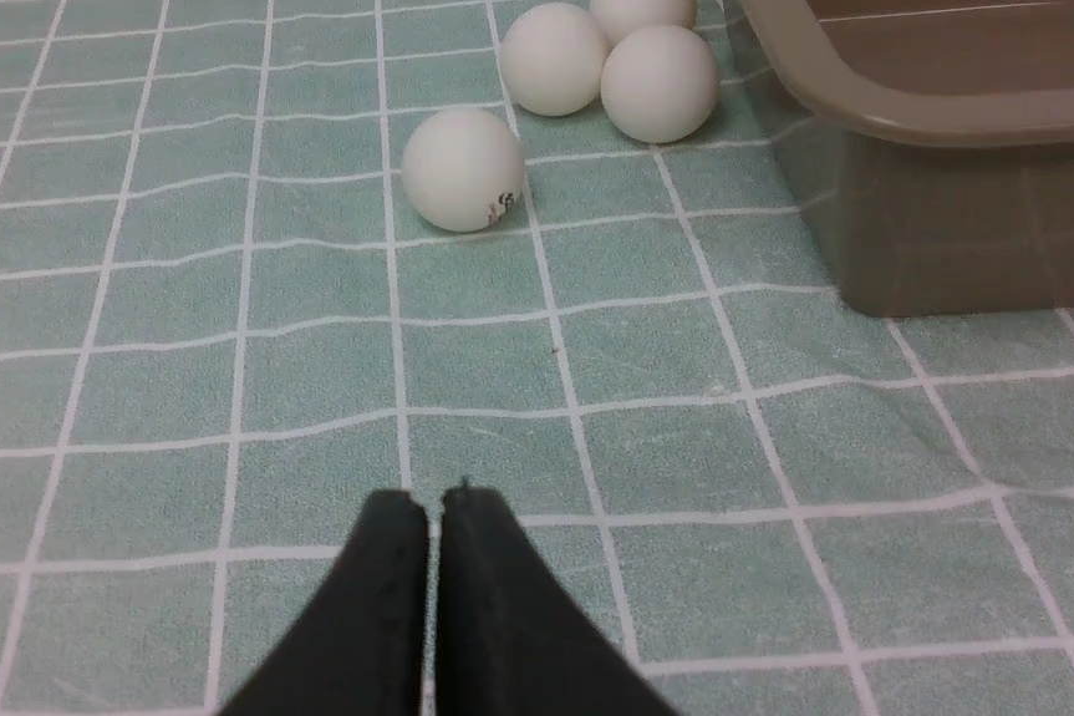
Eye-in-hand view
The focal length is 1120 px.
How wide does the hand have to open to take the lone ball at pixel (463, 169)? [m] Answer in JSON. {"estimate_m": 0.039}
